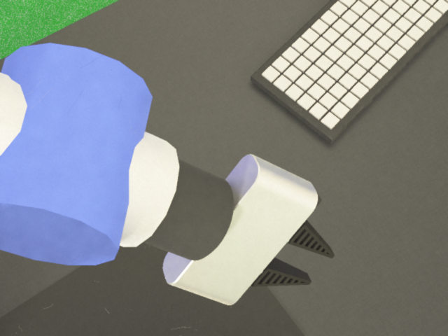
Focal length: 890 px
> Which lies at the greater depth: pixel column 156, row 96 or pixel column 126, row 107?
Pixel column 156, row 96.
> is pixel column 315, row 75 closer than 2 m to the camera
Yes.
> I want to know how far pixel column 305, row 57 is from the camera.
Approx. 1.111 m.
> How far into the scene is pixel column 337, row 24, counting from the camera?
Approx. 1.130 m.
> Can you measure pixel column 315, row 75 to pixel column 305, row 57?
Approx. 0.030 m.
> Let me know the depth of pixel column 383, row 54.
Approx. 1.115 m.
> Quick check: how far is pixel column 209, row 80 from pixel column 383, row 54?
Approx. 0.220 m.
